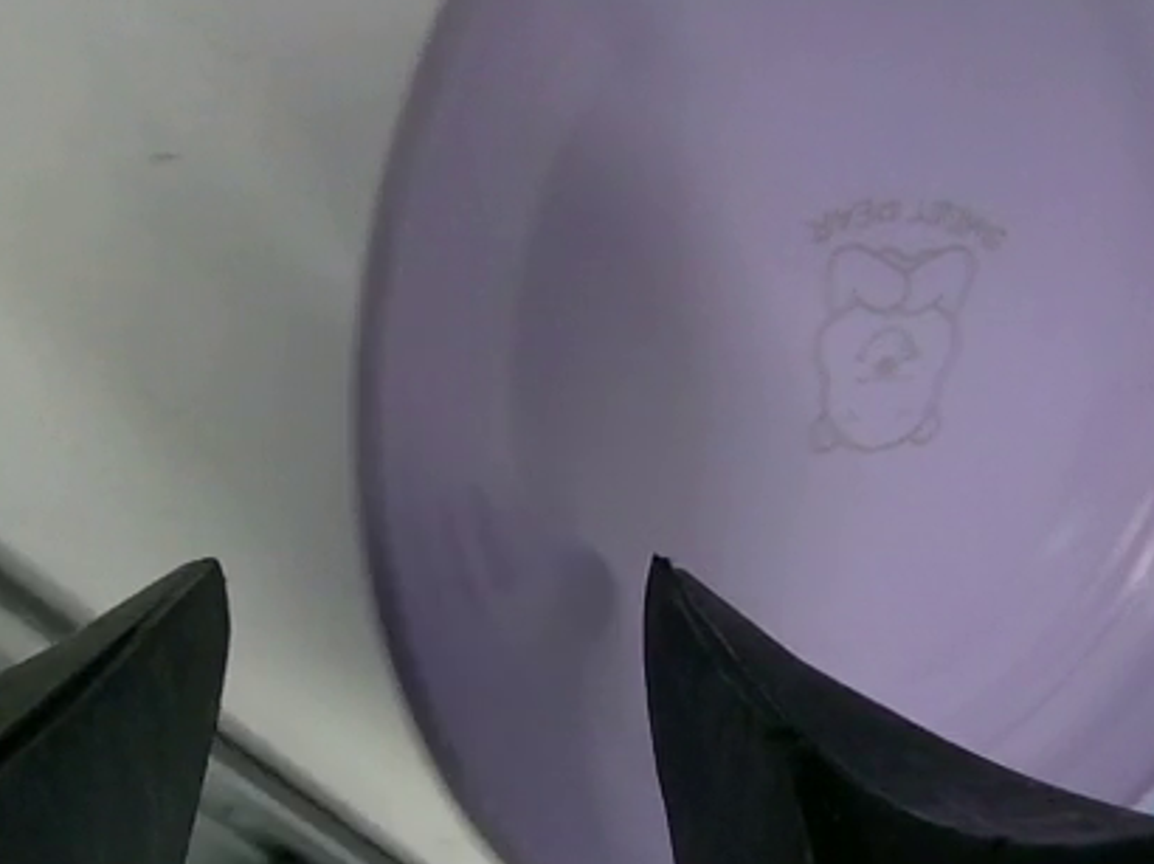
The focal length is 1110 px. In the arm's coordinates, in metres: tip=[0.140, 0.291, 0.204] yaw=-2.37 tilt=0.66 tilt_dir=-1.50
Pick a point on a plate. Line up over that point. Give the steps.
Plate: pixel (868, 322)
Spot straight below the gripper: (430, 593)
Gap right in the picture ~ 0.077 m
Gap up in the picture ~ 0.027 m
Picture right, in the arm's axes = (cos(yaw), sin(yaw)) = (cos(-2.37), sin(-2.37)) = (-0.717, -0.697)
Picture up, in the arm's axes = (-sin(yaw), cos(yaw)) = (0.697, -0.717)
Move = gap right * picture right + gap up * picture up = 0.077 * (-0.717, -0.697) + 0.027 * (0.697, -0.717) = (-0.036, -0.073) m
New position = tip + move = (0.140, 0.291) + (-0.036, -0.073) = (0.104, 0.218) m
Distance to move = sqrt((-0.036)**2 + (-0.073)**2) = 0.081 m
Lined up already (within 0.02 m)? 0.081 >= 0.02, so no
